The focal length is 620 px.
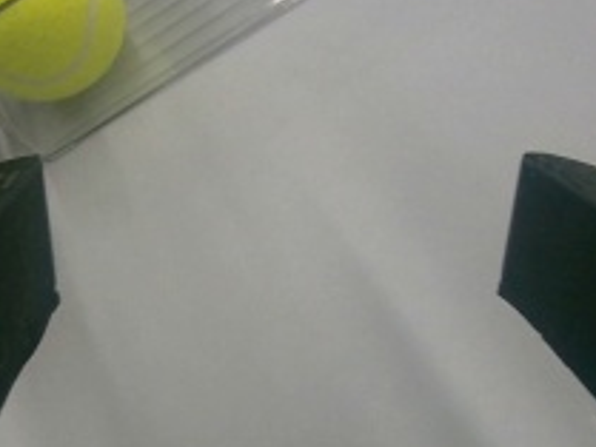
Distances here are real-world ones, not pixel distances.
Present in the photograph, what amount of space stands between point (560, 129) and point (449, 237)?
5.1cm

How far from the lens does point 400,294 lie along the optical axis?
198 millimetres

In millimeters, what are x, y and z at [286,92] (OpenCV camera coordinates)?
(-5, -51, 239)

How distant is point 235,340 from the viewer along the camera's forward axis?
0.204 m

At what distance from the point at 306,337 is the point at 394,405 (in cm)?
3.3

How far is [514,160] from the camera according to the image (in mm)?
208

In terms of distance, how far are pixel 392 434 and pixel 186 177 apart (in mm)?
116

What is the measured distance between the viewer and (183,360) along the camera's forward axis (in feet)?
0.672

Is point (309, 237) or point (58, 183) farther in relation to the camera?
point (58, 183)

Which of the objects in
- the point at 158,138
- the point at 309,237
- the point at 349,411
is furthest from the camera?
the point at 158,138

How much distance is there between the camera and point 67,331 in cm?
21.8

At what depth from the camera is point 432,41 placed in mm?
234

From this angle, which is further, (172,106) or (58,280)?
(172,106)

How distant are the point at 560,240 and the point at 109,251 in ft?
0.570

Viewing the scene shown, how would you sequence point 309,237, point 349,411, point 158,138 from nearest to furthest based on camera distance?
point 349,411 < point 309,237 < point 158,138

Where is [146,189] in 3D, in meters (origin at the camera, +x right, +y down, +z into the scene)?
(-0.059, -0.013, 0.235)

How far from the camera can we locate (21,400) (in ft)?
0.694

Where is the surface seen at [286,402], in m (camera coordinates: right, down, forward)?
(-0.004, 0.055, 0.192)

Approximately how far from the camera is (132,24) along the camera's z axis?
268 mm

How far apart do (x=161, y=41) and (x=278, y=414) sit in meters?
0.163

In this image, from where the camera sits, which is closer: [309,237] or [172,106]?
[309,237]

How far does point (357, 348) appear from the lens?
7.65 inches
